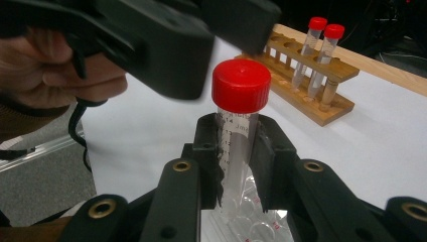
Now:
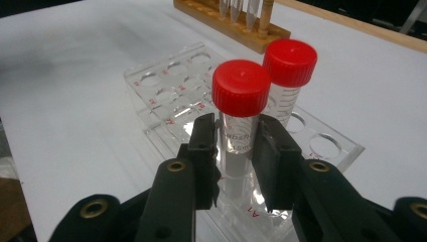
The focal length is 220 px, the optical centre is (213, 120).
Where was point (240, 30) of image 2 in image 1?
[300, 98]
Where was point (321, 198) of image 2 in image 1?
on the gripper
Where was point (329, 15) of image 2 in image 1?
[398, 74]
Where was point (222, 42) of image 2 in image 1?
[281, 109]
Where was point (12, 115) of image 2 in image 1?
[102, 174]
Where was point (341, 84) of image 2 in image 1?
[415, 174]
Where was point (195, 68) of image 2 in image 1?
hidden
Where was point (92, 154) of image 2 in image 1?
hidden
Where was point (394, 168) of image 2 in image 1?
out of view
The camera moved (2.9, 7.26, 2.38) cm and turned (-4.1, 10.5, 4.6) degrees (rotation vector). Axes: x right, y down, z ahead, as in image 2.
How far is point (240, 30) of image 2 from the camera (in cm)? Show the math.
In image 1: (300, 98)
Lens distortion: small
Without the rotation = (300, 98) rotated by (4.1, -10.5, -4.6) degrees = (254, 78)
Parallax in y = 78 - 30 = 48 px
Pixels from centre = 78 - 120 = -42 px
Depth = (focal length * move down - pixels from centre * move ahead) / parallax = (220 * 7.26 - (-42) * 2.38) / 48 = (1597.2 - (-99.96)) / 48 = 1697.16 / 48 = 35.4 cm
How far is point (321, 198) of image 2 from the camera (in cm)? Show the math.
In image 1: it moves with the camera, so can't triangulate
Depth: about 5.7 cm
